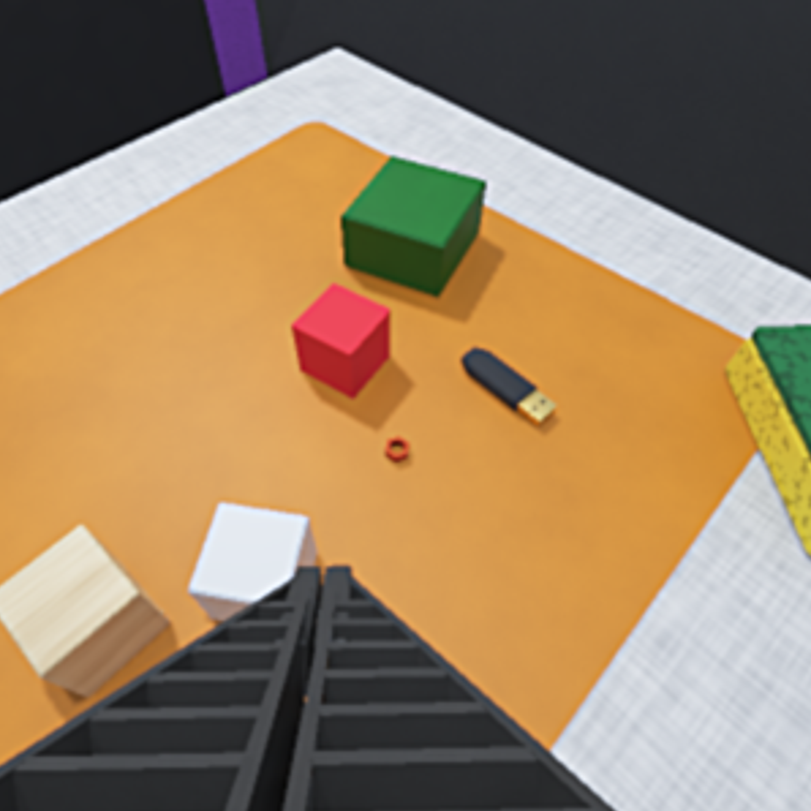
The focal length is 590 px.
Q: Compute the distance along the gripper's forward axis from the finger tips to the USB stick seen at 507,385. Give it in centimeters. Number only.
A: 13.1
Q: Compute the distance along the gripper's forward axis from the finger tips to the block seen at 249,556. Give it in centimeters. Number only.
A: 5.6
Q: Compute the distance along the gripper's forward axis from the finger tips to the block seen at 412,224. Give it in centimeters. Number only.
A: 16.8
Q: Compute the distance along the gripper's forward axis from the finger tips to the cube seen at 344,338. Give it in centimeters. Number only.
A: 12.3
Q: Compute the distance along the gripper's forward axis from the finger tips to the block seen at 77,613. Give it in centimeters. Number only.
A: 4.3
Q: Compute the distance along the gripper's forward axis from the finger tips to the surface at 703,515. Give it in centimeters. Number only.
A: 9.4
